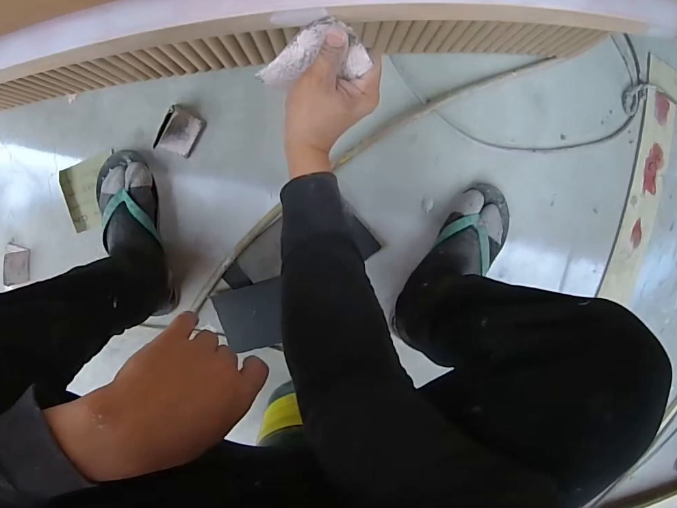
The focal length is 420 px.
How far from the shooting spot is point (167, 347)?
26.6 centimetres

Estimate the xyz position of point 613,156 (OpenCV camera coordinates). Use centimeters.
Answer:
(51.7, -15.0, 64.2)

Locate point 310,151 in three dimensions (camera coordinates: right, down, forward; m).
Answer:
(-0.025, -0.097, 0.396)

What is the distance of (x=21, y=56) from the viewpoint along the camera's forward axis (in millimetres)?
290

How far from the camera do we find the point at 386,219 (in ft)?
2.13

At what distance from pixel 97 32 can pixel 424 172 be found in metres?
0.49

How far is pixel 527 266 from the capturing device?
2.249 feet

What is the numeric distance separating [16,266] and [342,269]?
0.62m

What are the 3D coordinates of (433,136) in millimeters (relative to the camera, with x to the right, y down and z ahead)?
(150, -173, 618)

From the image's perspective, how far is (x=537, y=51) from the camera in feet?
1.85

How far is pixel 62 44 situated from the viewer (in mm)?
289

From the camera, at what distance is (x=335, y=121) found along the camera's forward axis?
38.3cm

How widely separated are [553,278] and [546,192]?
156 mm

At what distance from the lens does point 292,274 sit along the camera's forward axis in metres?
0.40

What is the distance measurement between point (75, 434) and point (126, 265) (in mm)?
408

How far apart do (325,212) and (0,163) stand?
2.086 feet

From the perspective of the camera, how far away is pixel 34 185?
1.939 feet
